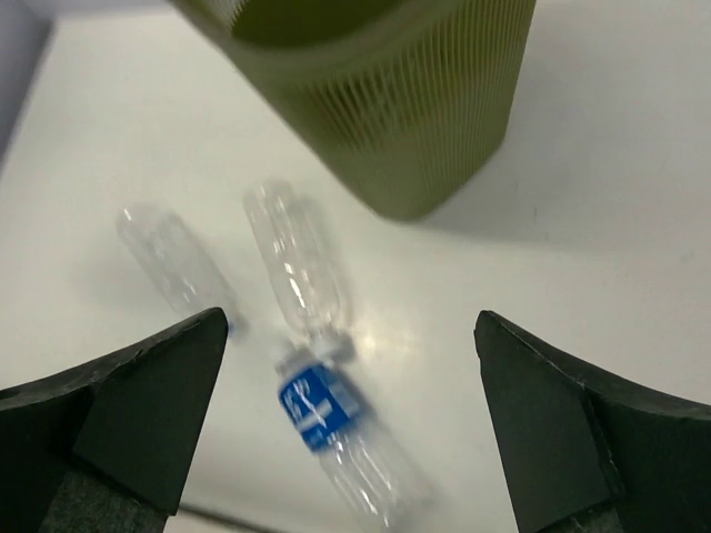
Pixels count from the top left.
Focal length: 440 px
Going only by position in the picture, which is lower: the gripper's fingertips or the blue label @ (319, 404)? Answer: the blue label @ (319, 404)
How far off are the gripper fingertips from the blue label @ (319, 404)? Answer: approx. 29.4 cm
